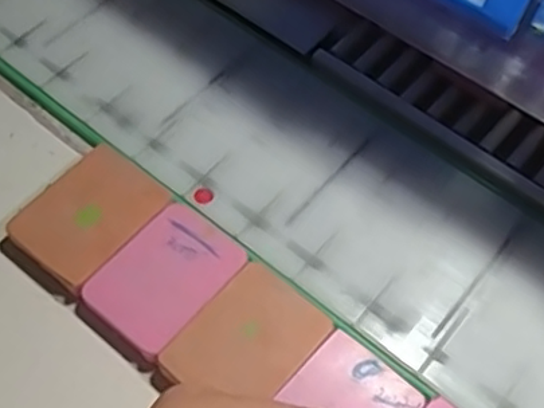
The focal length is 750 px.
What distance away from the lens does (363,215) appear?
0.40 metres

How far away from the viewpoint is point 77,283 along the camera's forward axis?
0.37 meters

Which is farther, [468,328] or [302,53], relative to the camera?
[302,53]

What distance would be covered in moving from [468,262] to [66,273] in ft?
0.66

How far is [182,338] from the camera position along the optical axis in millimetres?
355

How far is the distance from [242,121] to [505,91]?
161 millimetres

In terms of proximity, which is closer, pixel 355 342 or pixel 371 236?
pixel 355 342

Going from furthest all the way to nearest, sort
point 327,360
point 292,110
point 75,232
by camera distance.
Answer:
point 292,110 → point 75,232 → point 327,360

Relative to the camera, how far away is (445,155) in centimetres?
42.0

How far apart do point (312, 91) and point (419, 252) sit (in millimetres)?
119

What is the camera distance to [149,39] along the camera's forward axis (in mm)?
457

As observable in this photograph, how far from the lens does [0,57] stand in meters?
0.46

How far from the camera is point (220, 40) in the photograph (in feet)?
1.50

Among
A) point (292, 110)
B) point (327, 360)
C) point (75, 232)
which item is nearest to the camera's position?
point (327, 360)

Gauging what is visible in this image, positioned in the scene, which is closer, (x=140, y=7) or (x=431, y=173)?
(x=431, y=173)

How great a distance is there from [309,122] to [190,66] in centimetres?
8.0

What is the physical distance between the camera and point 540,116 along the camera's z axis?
0.32 metres

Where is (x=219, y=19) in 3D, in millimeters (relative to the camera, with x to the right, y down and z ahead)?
(-32, -115, 470)

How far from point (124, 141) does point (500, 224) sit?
8.24 inches

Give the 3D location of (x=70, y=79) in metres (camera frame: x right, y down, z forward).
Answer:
(-0.118, -0.073, 0.449)

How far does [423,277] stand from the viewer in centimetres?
38.2

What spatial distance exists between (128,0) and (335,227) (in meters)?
0.20

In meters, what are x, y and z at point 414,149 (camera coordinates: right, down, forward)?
(0.080, -0.031, 0.421)
